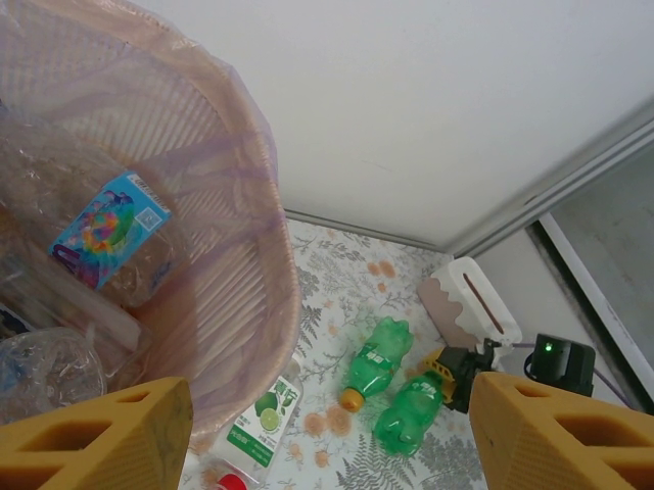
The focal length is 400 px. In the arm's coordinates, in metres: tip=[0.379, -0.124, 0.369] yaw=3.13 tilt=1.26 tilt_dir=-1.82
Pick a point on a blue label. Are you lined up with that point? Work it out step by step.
Blue label: pixel (126, 213)
Going straight down, the gripper lands: below the image
Error right in the image ≈ -0.060 m
Error up in the image ≈ 0.142 m
Image right, in the arm's axes = (cos(yaw), sin(yaw)) = (cos(3.13), sin(3.13)) = (-1.000, 0.012)
Image up, in the arm's axes = (-sin(yaw), cos(yaw)) = (-0.012, -1.000)
Move = error right * image right + error up * image up = -0.060 * (-1.000, 0.012) + 0.142 * (-0.012, -1.000) = (0.058, -0.143) m
Target = tip + move = (0.379, -0.124) + (0.058, -0.143) = (0.437, -0.267) m
Length of the move = sqrt(0.058^2 + (-0.143)^2) = 0.154 m
Lined up (within 0.02 m)? 0.154 >= 0.02, so no
